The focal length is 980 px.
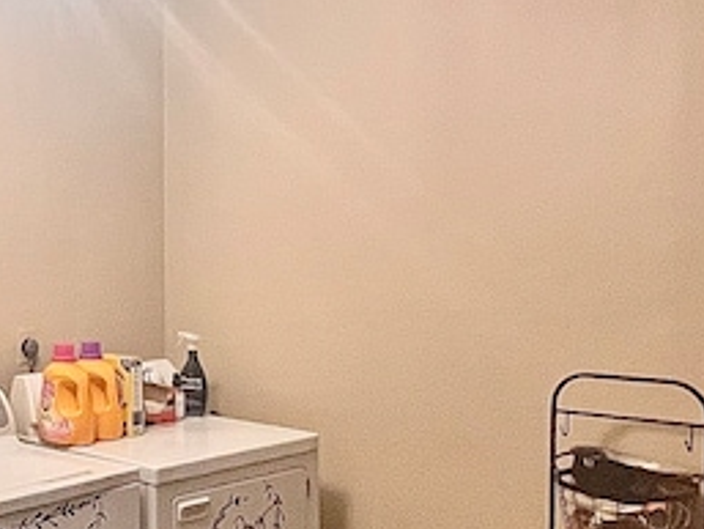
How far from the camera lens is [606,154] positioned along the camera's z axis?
2.58m

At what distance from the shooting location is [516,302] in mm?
2701

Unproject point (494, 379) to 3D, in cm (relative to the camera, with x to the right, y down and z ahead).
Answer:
(36, 31, 273)

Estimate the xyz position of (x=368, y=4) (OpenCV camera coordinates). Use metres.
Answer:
(0.03, -0.75, 2.92)

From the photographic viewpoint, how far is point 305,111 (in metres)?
3.04

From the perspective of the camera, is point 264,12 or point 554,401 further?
point 264,12

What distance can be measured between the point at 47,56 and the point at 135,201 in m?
0.58

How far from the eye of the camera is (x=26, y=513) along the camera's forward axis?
1.99m

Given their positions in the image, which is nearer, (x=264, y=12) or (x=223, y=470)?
(x=223, y=470)

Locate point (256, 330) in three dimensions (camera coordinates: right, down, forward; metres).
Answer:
(-0.31, 0.21, 3.16)

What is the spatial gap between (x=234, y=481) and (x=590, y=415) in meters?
0.90

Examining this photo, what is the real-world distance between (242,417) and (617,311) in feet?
4.03

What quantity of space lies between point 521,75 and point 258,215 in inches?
36.0

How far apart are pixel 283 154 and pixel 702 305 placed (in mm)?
1249

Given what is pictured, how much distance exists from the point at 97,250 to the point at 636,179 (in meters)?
1.59

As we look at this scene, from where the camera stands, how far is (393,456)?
2894 millimetres

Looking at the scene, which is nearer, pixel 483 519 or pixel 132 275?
pixel 483 519

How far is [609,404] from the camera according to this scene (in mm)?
2595

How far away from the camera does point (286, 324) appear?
3095 mm

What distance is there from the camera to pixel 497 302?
2.73 m

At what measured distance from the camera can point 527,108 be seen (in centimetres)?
269
